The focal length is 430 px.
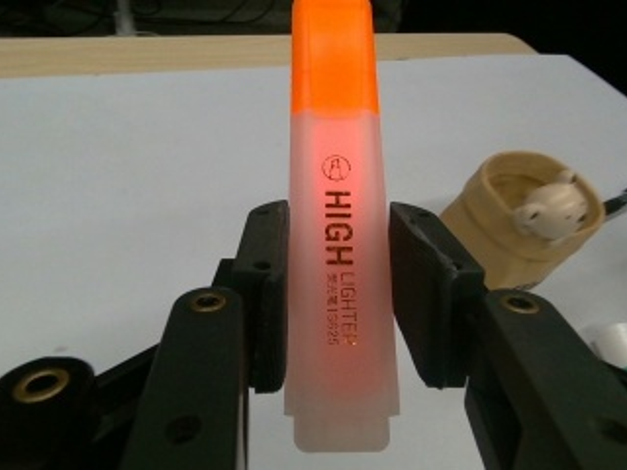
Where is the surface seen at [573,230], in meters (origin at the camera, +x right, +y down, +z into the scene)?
(0.123, -0.002, 0.202)

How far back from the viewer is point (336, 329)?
90 millimetres

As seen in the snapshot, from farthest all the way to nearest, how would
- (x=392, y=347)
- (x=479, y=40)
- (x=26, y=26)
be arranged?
(x=26, y=26)
(x=479, y=40)
(x=392, y=347)

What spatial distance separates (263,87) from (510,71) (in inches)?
12.40

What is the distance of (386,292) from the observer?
0.309 feet

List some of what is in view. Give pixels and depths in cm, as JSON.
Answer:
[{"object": "highlighter", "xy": [336, 224], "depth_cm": 9.5}]

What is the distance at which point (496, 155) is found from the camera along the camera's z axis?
0.250 metres

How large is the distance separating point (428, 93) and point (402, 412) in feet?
1.073

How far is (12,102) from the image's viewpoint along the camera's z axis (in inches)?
11.94

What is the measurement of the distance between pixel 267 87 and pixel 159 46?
132mm

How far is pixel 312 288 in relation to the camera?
92 mm

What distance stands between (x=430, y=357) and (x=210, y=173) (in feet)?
0.812

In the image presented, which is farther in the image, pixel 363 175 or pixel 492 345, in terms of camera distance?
pixel 363 175

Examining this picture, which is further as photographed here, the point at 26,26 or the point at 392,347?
the point at 26,26

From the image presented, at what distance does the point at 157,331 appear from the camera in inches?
8.71

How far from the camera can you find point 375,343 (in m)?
0.090

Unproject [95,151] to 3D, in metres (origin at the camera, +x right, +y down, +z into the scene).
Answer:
(-0.151, -0.058, 0.291)

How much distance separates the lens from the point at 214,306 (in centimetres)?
7.2
